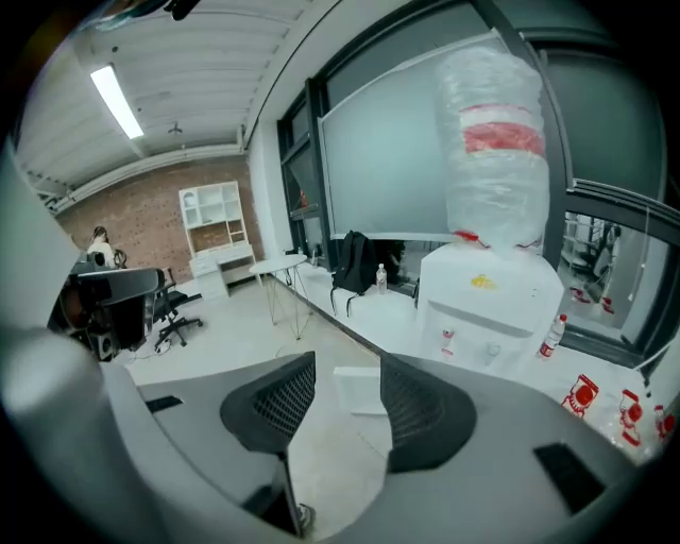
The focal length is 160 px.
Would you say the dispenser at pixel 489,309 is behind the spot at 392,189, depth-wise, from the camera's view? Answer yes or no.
No.

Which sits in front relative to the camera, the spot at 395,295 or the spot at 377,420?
The spot at 377,420.

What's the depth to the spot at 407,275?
About 1335mm.

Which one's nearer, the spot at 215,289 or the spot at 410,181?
The spot at 410,181.

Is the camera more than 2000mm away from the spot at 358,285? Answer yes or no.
No.

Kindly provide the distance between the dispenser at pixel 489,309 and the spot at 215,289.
About 3295mm.

